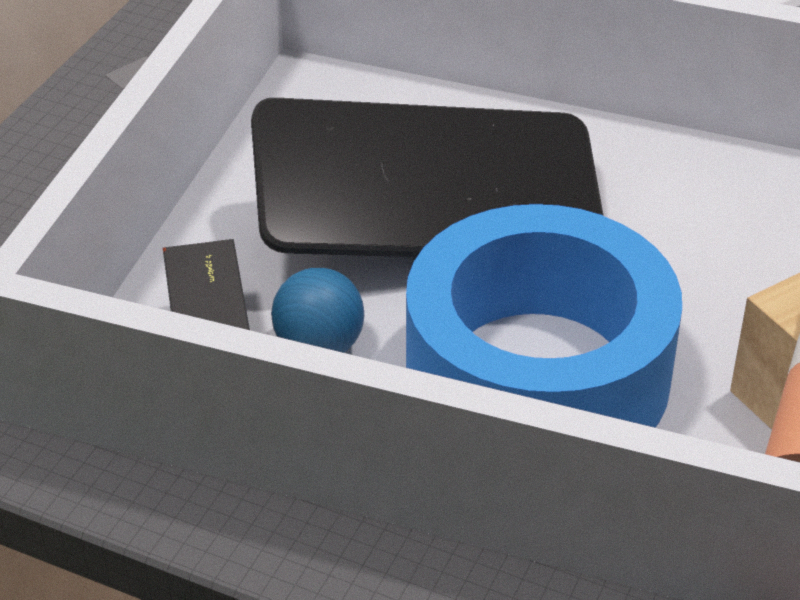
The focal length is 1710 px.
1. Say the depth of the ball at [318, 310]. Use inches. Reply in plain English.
Estimated at 28.0 inches.
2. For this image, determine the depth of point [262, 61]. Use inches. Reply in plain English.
34.8 inches from the camera.
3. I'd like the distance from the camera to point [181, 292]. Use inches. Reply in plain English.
It's 28.3 inches away.
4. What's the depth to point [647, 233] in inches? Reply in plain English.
It's 31.4 inches away.
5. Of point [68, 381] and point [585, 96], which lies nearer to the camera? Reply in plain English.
Point [68, 381] is in front.
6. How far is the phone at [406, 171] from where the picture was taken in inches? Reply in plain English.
Around 30.4 inches.
